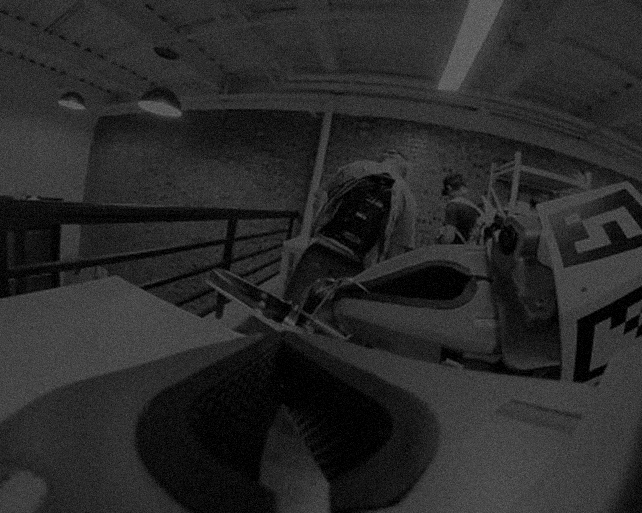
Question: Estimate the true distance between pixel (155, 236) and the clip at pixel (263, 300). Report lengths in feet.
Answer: 15.2

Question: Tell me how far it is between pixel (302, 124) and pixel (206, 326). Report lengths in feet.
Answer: 10.0

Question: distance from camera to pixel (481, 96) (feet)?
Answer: 6.8

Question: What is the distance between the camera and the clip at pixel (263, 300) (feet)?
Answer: 0.6

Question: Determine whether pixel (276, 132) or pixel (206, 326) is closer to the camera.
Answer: pixel (206, 326)

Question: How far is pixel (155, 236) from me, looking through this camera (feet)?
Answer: 12.4

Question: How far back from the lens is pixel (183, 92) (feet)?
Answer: 10.7

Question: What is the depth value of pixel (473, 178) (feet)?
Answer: 8.9

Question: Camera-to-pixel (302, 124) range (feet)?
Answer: 9.7

